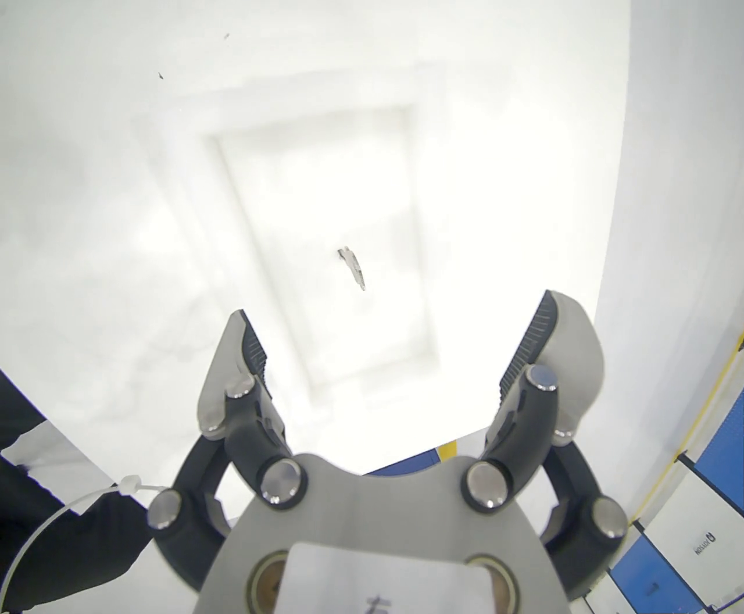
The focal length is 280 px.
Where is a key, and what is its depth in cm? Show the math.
Position in the image: (352, 268)
Edge pixels: (342, 248), (365, 284)
Span in the image = sqrt((365 - 342)^2 + (284 - 248)^2) = 43 px
Real span: about 3.7 cm
Distance = focal length * real span / span in the image = 280 * 3.7 / 43 = 24.1 cm
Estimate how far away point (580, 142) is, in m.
0.240
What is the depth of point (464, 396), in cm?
35.5
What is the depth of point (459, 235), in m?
0.249
